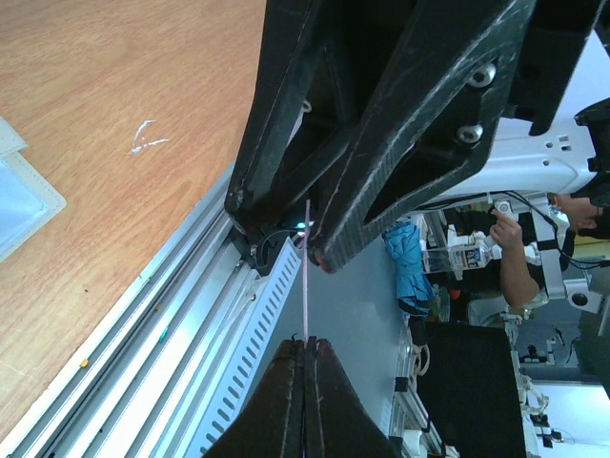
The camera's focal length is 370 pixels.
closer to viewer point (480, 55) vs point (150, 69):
point (480, 55)
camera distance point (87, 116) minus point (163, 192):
-0.051 meters
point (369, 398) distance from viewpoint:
0.616 meters
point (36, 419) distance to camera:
0.223 meters
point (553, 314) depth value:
3.373 meters
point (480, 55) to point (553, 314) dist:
4.075 meters
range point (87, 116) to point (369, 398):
0.568 meters
